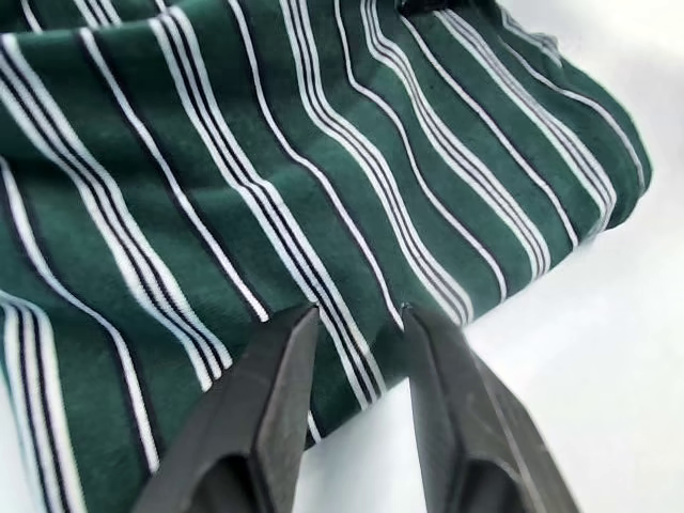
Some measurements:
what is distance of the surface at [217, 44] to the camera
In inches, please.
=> 4.0 in from the camera.
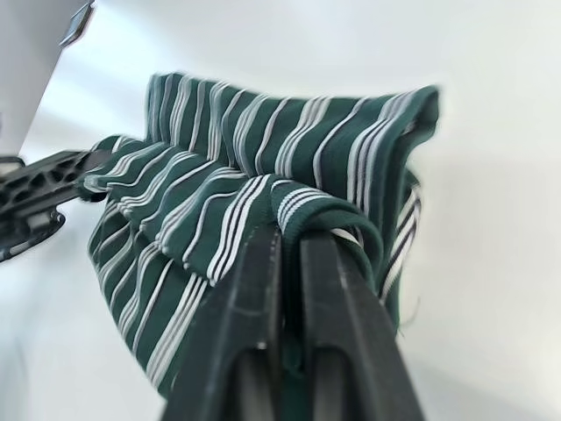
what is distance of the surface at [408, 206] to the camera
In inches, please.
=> 4.0 in from the camera.
